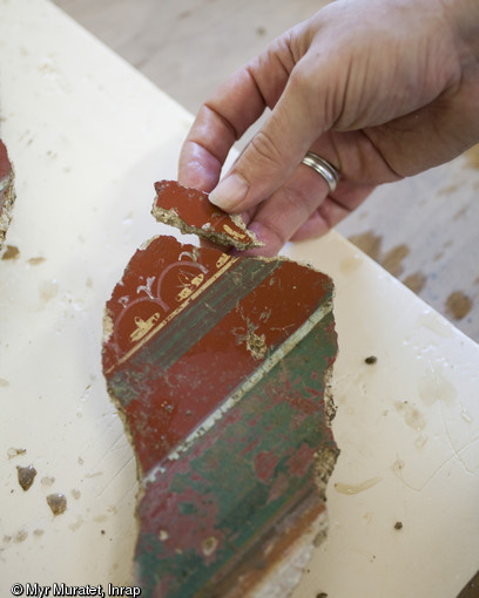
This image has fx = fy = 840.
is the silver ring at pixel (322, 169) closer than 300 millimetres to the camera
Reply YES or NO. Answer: NO
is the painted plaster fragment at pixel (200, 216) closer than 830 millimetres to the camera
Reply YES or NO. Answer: YES
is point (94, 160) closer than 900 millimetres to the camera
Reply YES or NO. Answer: YES
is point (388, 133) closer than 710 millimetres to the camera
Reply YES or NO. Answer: YES
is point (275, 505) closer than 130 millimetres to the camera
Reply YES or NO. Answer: NO
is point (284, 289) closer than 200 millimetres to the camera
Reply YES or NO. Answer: NO
